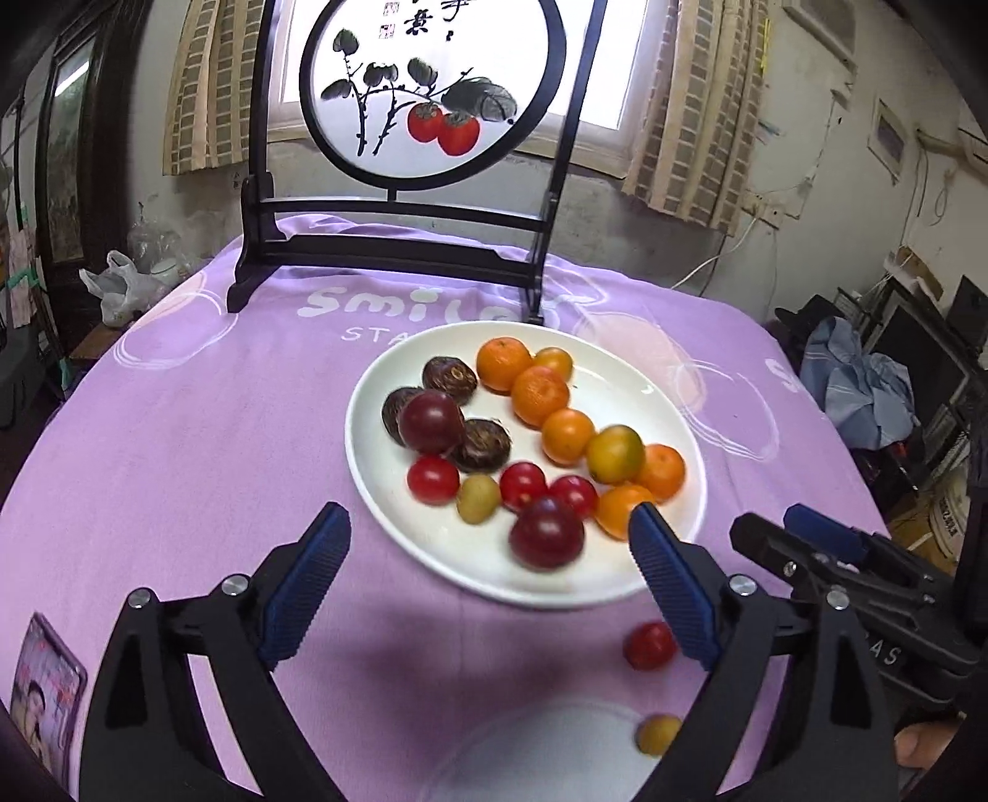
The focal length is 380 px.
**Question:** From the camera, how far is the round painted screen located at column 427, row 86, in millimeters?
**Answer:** ~266 mm

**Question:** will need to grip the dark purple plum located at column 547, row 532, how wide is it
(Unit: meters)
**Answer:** ~0.039 m

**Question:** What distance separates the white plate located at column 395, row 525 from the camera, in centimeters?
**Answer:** ~18.5 cm

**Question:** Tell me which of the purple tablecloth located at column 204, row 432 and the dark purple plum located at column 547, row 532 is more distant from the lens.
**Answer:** The purple tablecloth

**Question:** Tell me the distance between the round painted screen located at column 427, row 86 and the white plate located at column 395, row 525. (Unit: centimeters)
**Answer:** ~38.0 cm

